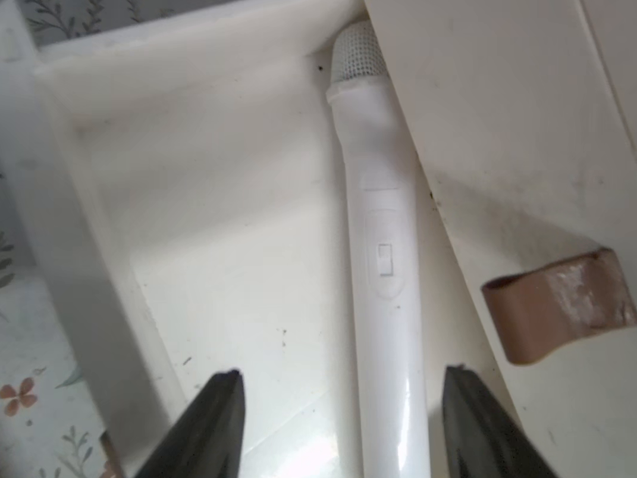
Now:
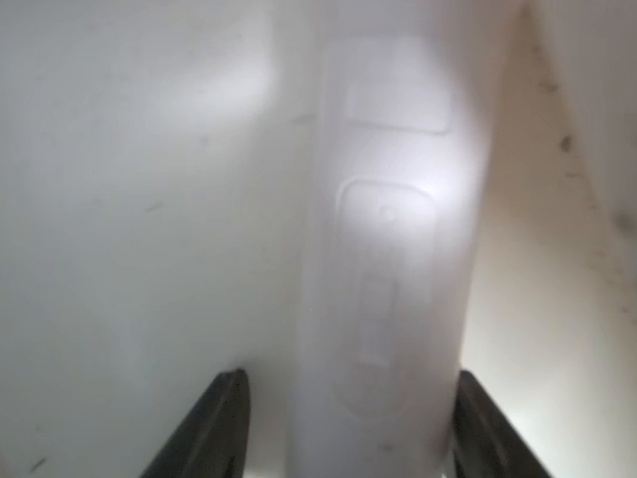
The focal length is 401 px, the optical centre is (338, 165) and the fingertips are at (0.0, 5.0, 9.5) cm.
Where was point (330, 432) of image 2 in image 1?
[374, 308]
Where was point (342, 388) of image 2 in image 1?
[377, 290]
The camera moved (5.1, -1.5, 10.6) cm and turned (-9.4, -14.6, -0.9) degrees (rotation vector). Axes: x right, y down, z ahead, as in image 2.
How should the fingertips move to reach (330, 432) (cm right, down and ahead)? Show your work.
Same point in image 1: (374, 308)
Lens distortion: small
Corrected for the turn = (374, 308) rotated by (9.4, 14.6, 0.9) degrees = (476, 244)
Parallax in y = 244 - 432 = -188 px
Pixels from centre = 244 - 165 = 79 px
Depth = (focal length * move down - pixels from centre * move ahead) / parallax = (401 * (-1.5) - 79 * 10.6) / (-188) = (-601.5 - 837.4) / (-188) = -1438.9 / (-188) = 7.7 cm
Right of the camera ~ -0.2 cm
Down from the camera ~ 4.8 cm
Offset = (right, down, depth) - fingertips = (-0.2, 4.8, 7.7) - (0.0, 5.0, 9.5) = (-0.2, -0.2, -1.8) cm
Between the fingers? maybe
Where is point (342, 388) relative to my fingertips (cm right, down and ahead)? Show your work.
Same point in image 1: (377, 290)
Lens distortion: small
Corrected for the turn = (377, 290) rotated by (9.4, 14.6, 0.9) degrees = (480, 227)
Parallax in y = 227 - 388 = -161 px
Pixels from centre = 227 - 165 = 62 px
Depth = (focal length * move down - pixels from centre * move ahead) / parallax = (401 * (-1.5) - 62 * 10.6) / (-161) = (-601.5 - 657.2) / (-161) = -1258.7 / (-161) = 7.8 cm
Right of the camera ~ 0.1 cm
Down from the camera ~ 4.1 cm
Offset = (right, down, depth) - fingertips = (0.1, 4.1, 7.8) - (0.0, 5.0, 9.5) = (0.1, -0.9, -1.7) cm
Between the fingers? maybe
